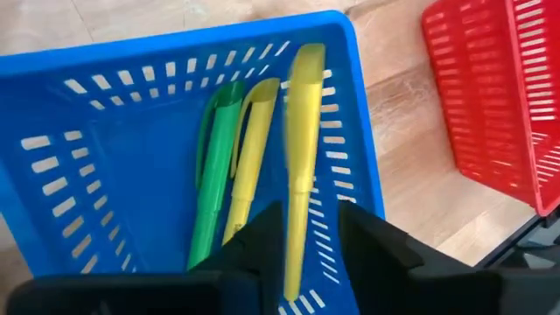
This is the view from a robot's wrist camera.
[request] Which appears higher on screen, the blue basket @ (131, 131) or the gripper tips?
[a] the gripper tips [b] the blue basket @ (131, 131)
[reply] b
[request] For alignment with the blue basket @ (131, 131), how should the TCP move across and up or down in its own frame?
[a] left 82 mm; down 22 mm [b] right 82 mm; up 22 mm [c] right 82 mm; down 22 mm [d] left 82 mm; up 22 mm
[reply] d
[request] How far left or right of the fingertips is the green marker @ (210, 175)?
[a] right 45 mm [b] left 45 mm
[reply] b
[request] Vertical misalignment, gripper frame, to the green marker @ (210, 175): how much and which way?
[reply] up 1 mm
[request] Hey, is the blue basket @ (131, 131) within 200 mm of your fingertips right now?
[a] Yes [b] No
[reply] a
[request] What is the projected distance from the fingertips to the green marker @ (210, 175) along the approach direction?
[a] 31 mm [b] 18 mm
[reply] a
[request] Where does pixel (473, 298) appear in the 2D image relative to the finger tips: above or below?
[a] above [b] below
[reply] b
